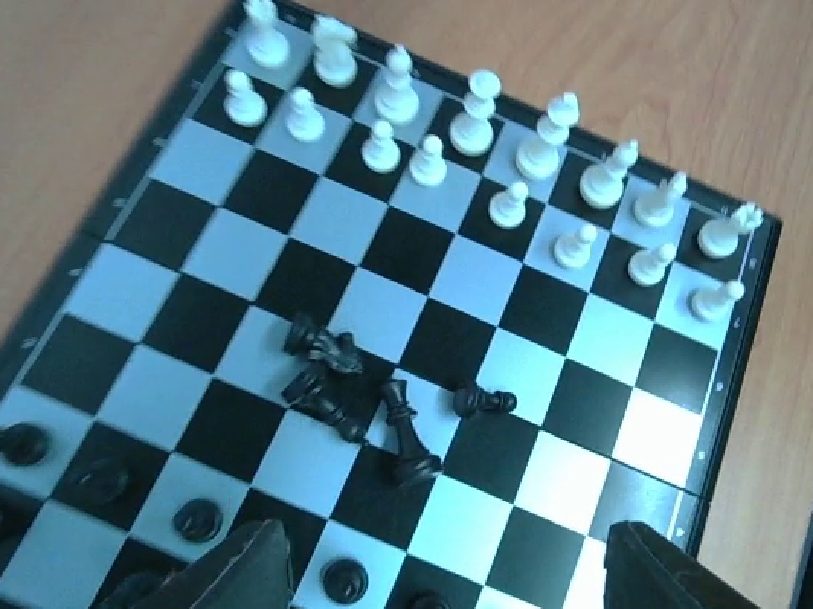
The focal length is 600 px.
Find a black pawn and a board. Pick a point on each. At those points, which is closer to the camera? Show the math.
Black pawn: at (23, 441), depth ≈ 20.8 cm
Board: at (226, 228), depth ≈ 24.5 cm
Comparison: 20.8 < 24.5
Answer: black pawn
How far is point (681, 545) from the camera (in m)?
0.237
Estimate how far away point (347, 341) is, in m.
0.232
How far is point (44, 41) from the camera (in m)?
0.273
